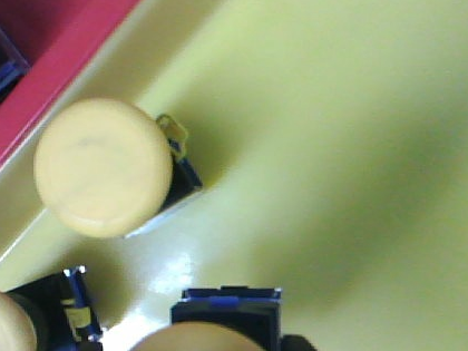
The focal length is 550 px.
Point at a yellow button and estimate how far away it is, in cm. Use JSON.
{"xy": [103, 158], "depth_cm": 15.1}
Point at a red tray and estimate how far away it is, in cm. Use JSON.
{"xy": [31, 5], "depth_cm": 22.9}
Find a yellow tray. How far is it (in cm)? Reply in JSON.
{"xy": [366, 117], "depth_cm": 21.4}
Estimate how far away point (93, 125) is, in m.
0.15
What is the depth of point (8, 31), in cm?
23.0
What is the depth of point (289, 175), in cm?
21.8
